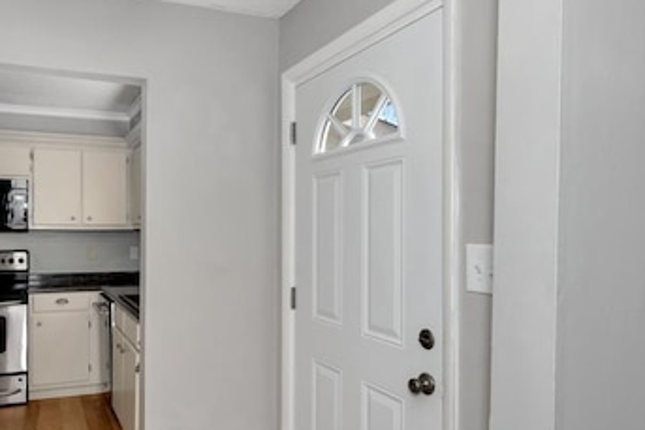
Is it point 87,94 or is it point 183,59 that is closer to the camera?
point 183,59

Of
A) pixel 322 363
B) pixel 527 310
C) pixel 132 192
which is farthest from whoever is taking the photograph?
pixel 132 192

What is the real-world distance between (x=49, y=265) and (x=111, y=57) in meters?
2.73

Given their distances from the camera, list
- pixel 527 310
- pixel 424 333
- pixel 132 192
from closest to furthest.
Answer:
pixel 527 310
pixel 424 333
pixel 132 192

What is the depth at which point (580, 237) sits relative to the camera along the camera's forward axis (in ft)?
3.70

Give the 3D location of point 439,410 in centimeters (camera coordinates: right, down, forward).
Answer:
(34, 61, 154)

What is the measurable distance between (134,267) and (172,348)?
2548 mm

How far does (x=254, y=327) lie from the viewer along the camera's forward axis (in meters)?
2.31

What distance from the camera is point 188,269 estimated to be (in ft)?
7.02

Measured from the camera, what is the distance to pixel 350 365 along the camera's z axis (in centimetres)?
193

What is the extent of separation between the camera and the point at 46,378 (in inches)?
134

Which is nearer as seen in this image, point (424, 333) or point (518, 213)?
point (518, 213)

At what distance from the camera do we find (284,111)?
2.34 metres

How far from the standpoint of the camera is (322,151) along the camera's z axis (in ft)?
7.00

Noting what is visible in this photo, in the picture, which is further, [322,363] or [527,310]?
[322,363]

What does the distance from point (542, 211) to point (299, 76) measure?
1.42 m

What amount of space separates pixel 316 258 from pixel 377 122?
0.64m

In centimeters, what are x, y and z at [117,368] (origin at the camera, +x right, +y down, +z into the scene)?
(-141, 107, 301)

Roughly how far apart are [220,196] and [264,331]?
71cm

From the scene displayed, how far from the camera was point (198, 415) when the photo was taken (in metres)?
2.14

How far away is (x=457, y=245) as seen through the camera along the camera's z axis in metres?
1.50

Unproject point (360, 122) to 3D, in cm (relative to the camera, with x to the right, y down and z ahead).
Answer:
(12, -34, 192)

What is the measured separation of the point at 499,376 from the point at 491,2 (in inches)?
38.1
